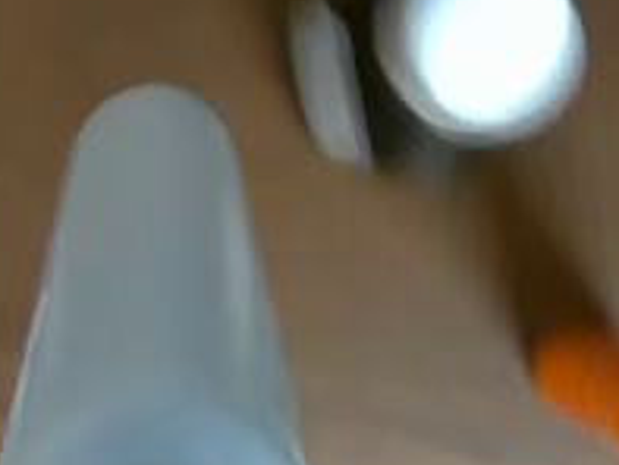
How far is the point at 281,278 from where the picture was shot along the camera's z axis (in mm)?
304

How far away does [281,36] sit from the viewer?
0.983 ft

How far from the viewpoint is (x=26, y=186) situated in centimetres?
29.1

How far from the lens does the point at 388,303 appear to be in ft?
1.02

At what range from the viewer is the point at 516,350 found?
12.52 inches

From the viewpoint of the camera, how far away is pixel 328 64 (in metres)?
0.29

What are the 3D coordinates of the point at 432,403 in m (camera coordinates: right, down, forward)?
(0.035, 0.052, 0.315)

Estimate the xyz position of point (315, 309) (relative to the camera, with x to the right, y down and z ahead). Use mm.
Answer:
(1, 23, 307)

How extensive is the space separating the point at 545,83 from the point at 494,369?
13.2cm

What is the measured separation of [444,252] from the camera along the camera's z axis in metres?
0.31

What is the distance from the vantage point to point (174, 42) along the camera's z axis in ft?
0.97

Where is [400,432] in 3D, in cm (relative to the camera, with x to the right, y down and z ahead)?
(2.6, 6.0, 31.4)

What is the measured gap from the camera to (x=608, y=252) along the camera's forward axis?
320mm
